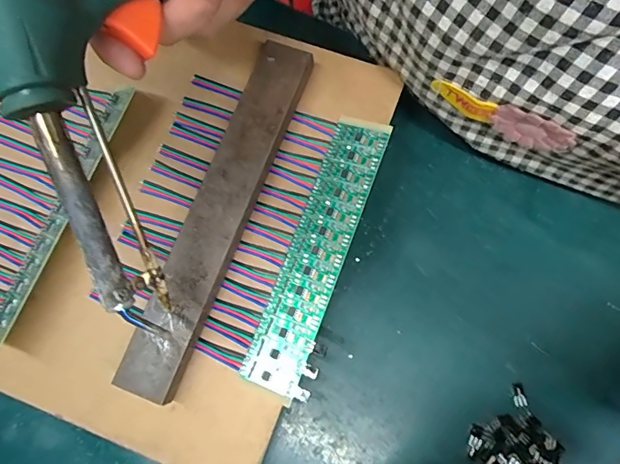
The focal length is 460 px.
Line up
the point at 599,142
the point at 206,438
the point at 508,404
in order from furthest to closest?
the point at 508,404, the point at 206,438, the point at 599,142

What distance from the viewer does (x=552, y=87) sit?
20.1 centimetres

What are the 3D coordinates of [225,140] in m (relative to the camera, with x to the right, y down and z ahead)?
(-0.048, -0.052, 0.261)

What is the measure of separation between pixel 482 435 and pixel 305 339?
121 millimetres

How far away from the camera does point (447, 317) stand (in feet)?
0.932

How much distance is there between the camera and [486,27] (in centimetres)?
19.6

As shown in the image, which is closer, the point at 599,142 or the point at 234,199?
the point at 599,142

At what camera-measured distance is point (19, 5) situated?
16.5cm

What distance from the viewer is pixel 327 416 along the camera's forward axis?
0.909ft

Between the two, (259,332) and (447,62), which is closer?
(447,62)

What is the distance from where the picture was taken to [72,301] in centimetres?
26.1

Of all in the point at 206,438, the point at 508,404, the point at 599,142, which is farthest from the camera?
the point at 508,404

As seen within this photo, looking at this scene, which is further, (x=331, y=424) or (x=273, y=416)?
(x=331, y=424)

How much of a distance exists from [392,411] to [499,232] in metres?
0.131

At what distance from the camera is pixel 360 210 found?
0.260 m

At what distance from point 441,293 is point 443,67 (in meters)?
0.135

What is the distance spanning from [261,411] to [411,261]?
0.419 ft

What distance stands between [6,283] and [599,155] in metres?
0.324

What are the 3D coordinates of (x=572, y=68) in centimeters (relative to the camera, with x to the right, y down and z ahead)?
(10.9, -6.8, 19.1)

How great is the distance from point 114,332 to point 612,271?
297 millimetres

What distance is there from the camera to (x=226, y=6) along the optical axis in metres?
0.232

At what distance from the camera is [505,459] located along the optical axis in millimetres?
262

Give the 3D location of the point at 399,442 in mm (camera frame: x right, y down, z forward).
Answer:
(52, 123, 271)
